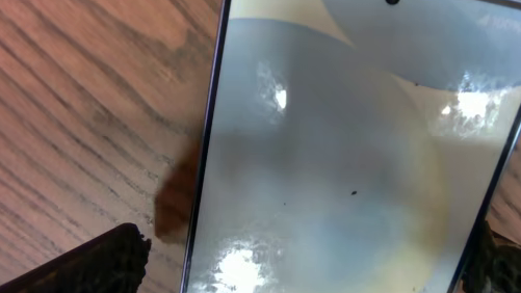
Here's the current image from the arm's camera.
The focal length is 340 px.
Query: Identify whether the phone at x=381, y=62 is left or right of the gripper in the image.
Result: right
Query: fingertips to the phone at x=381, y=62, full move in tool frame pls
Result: right by 1.8 cm, up by 5.0 cm, forward by 0.6 cm
